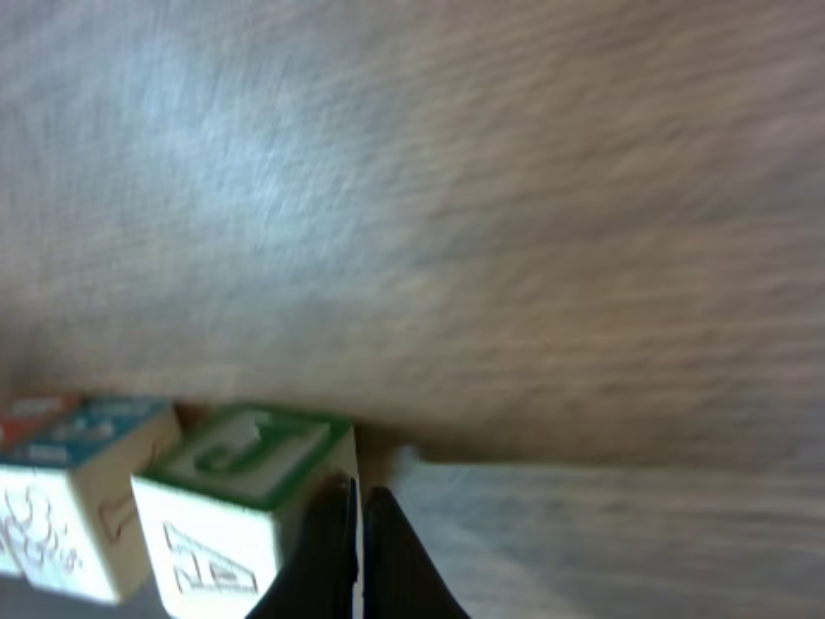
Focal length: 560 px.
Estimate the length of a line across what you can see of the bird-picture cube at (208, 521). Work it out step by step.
Actual size ≈ 4.2 cm
Edges: (158, 588), (294, 411)
Apparent size = √((294 − 158)² + (588 − 411)²) = 223 px
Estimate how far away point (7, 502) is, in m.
0.111
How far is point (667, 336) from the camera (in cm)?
8.0
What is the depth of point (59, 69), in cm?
10.9
